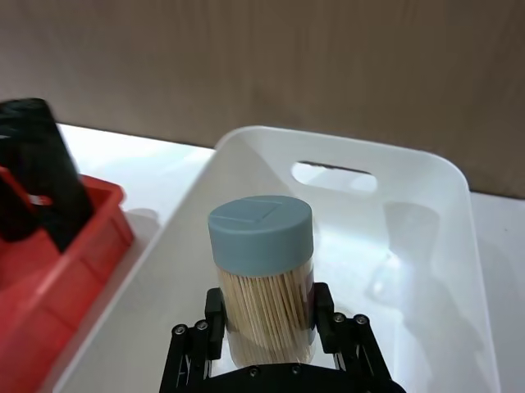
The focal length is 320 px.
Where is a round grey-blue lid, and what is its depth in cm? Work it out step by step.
Position in the image: (261, 237)
Endpoints: (210, 238), (312, 234)
Size in pixels = √((312 - 210)² + (238 - 234)²) = 102 px
Real size ≈ 4.4 cm
Depth = focal length × real size / size in pixels = 320 × 4.4 / 102 = 13.8 cm
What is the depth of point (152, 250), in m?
0.214
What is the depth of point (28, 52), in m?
0.450
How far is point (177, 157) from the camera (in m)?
0.465
